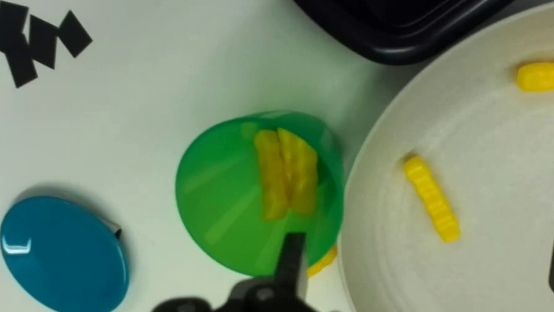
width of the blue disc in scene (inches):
4.0
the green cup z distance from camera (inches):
9.4
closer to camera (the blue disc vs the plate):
plate
